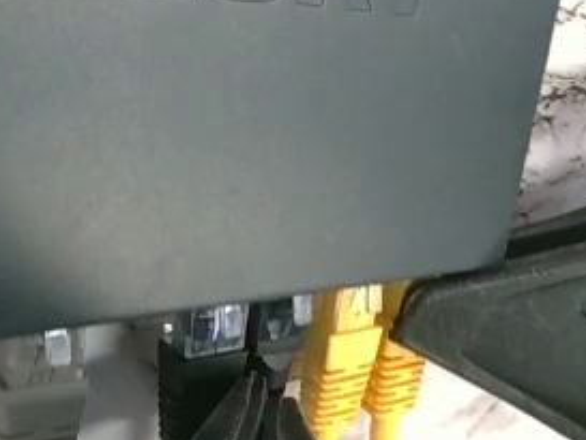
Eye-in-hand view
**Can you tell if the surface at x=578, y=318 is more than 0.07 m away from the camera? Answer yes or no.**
Yes

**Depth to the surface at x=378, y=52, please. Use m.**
0.130 m

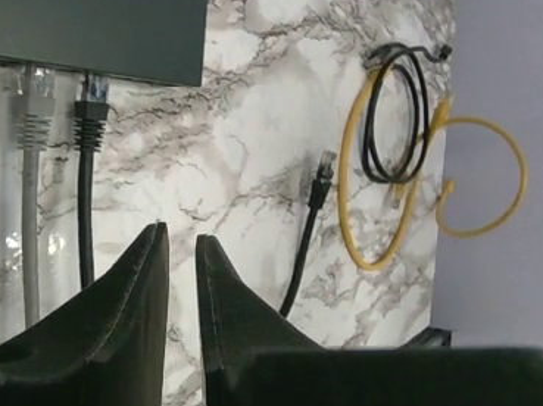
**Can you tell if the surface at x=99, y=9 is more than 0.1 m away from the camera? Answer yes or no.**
Yes

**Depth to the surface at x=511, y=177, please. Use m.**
0.724 m

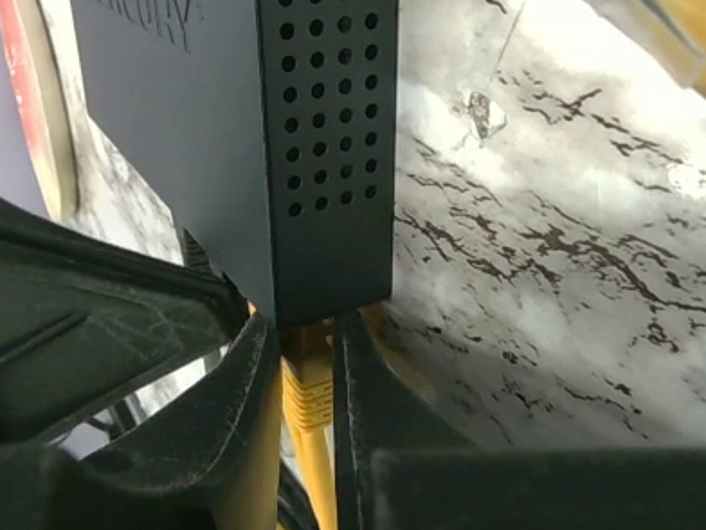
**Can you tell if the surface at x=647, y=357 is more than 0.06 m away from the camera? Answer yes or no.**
Yes

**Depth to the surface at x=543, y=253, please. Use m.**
0.100 m

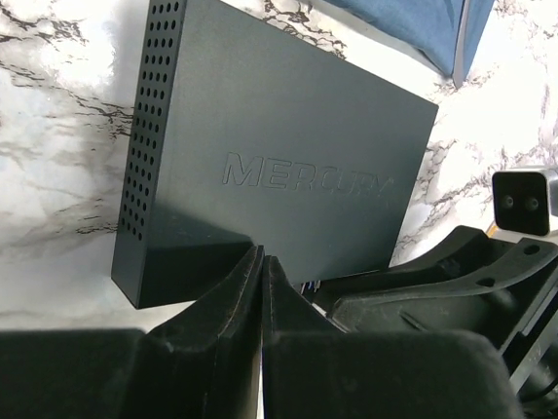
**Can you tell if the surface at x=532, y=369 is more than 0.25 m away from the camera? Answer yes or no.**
No

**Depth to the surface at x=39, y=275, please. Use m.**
0.124 m

